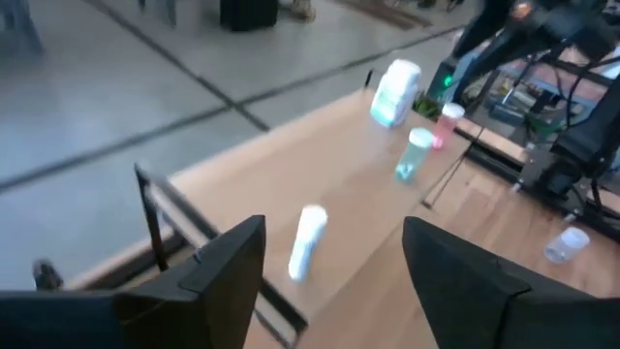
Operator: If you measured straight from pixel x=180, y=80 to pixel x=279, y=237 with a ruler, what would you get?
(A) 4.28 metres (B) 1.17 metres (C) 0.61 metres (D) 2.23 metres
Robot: D
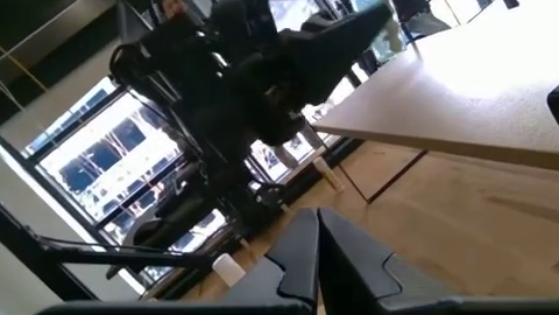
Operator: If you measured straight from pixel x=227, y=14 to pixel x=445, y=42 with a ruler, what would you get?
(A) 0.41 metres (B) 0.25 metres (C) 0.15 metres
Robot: B
